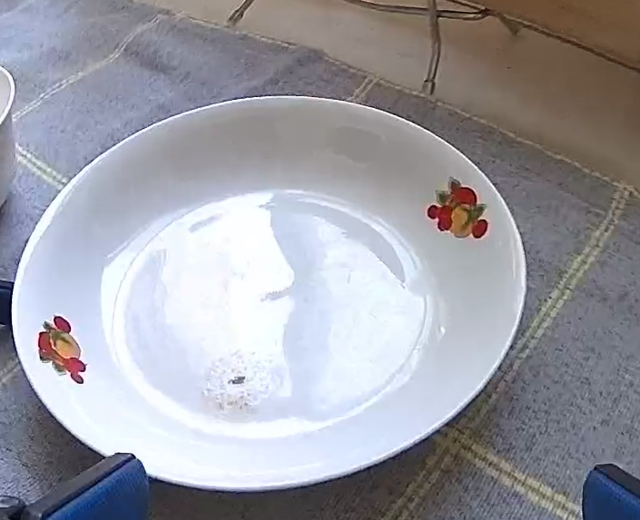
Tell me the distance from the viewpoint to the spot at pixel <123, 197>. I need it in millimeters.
Roughly 275 millimeters.
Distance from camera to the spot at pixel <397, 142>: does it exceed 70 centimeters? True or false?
False.
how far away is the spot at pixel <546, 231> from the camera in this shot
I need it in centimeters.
Roughly 27.9 centimeters.
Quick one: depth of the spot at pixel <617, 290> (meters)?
Roughly 0.254 meters.
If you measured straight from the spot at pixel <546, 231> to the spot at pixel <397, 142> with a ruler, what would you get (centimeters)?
Roughly 7.4 centimeters.
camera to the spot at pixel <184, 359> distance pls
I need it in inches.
Roughly 9.5 inches.
